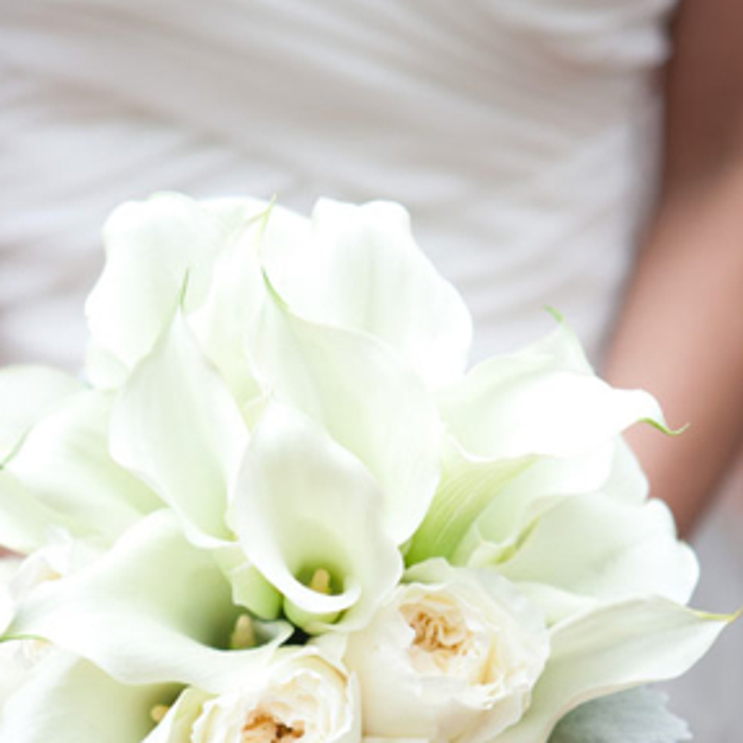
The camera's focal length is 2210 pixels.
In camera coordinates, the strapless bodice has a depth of 0.973 m.
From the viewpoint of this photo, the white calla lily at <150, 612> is 0.633 m away.
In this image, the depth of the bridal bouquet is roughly 0.642 m.
